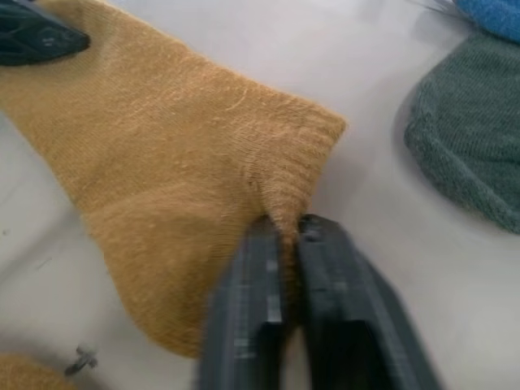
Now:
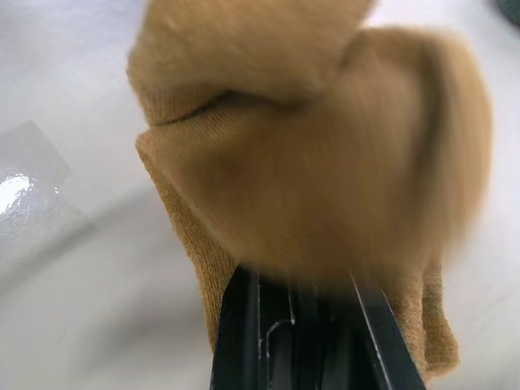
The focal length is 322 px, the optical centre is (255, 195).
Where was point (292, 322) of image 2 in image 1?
moved
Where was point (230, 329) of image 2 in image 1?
on the gripper
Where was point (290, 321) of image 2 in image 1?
moved
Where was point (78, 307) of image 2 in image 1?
out of view
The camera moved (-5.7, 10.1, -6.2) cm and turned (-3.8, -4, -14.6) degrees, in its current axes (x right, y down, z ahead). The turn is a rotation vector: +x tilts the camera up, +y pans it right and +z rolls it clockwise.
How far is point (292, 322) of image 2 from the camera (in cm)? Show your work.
Same point in image 1: it moved, so can't triangulate
Estimated depth ≈ 6.3 cm
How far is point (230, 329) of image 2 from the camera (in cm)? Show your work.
Same point in image 1: it moves with the camera, so can't triangulate
Estimated depth ≈ 5.9 cm
